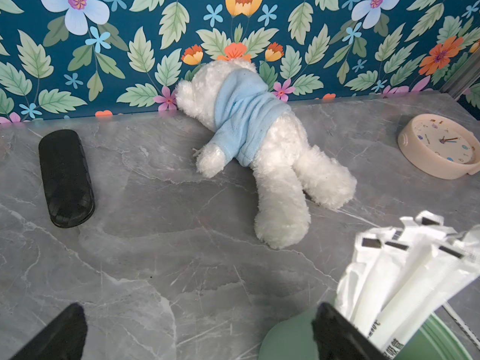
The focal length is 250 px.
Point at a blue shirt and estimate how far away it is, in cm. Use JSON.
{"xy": [247, 111], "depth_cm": 36.6}
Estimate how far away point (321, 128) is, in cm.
51.9
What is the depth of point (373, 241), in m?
0.151
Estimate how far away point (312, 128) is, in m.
0.517
